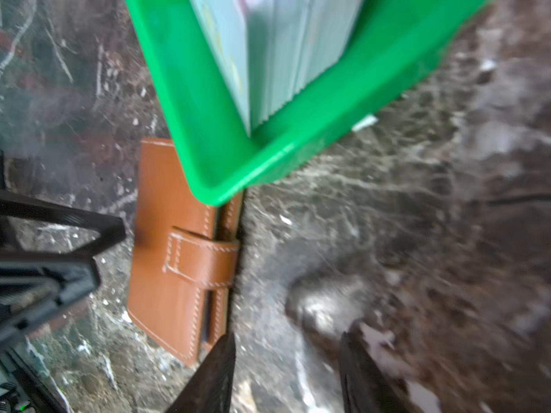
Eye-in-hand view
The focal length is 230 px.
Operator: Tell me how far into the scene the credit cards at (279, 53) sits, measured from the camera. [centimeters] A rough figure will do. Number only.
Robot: 8
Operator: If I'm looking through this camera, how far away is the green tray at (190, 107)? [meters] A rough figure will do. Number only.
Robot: 0.09
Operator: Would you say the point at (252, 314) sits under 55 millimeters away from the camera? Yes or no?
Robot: No
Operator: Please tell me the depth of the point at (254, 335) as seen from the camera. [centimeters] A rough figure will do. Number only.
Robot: 12
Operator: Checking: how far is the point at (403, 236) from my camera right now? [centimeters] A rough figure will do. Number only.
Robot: 8
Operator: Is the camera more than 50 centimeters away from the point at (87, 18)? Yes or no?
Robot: No
